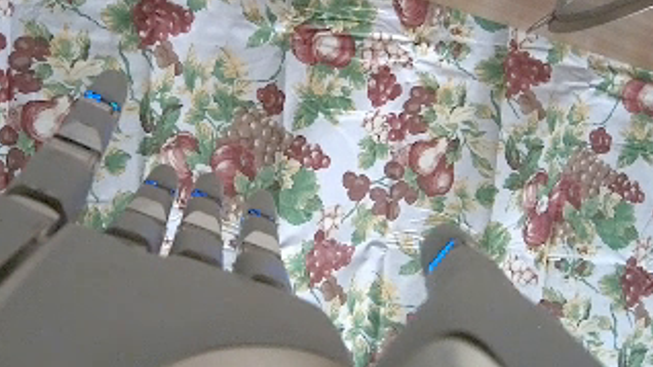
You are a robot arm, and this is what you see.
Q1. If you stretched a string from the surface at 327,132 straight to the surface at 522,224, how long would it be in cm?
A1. 36.7 centimeters

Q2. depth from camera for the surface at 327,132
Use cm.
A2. 67.0 centimeters

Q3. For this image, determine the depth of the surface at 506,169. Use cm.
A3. 75.9 centimeters

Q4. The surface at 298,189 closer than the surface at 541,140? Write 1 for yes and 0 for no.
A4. 1

